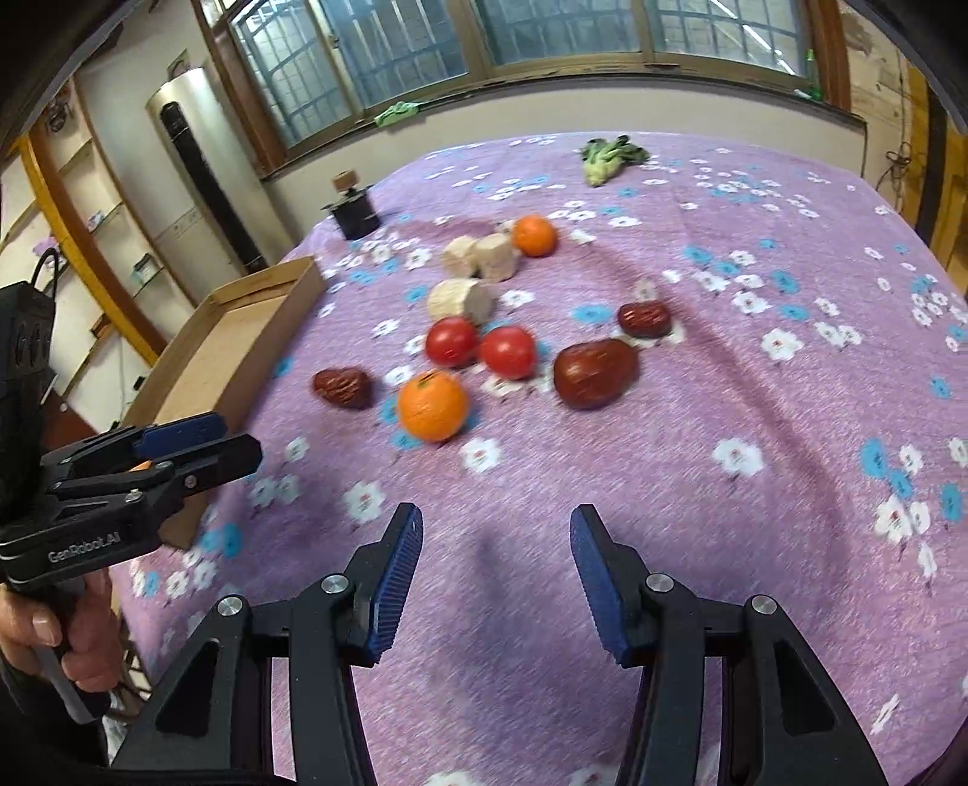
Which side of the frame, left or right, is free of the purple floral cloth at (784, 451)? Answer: left
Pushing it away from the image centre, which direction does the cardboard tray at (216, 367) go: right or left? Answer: left
